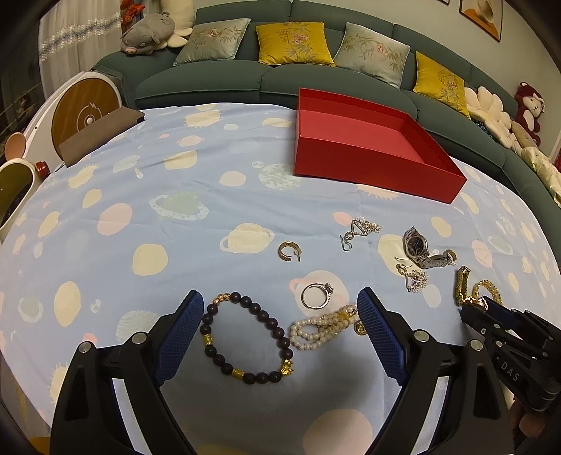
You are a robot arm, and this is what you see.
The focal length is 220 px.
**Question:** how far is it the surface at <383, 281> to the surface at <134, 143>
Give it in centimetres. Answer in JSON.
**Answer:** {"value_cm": 41.0}

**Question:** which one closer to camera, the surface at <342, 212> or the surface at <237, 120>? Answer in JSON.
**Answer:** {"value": "surface at <342, 212>"}

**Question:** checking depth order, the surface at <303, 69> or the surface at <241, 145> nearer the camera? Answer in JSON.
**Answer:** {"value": "surface at <241, 145>"}

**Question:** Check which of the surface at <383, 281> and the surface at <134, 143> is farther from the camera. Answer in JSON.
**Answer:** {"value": "surface at <134, 143>"}

